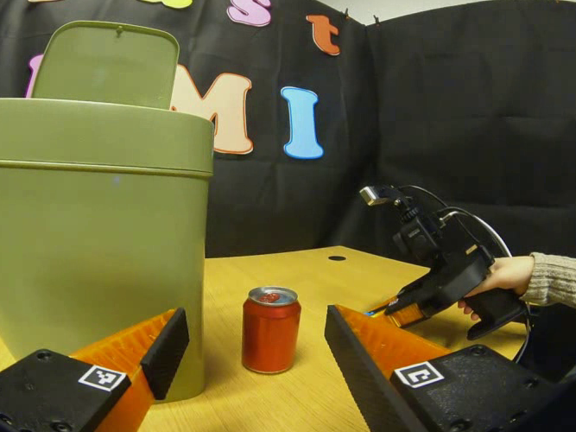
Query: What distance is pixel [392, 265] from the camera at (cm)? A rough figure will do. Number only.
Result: 74
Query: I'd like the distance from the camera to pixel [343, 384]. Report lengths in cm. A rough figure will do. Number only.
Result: 23
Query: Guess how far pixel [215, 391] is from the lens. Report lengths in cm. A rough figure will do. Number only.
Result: 20
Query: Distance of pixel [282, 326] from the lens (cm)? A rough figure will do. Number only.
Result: 23
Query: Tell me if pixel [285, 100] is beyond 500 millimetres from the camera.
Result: Yes.
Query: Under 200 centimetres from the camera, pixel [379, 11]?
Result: Yes.
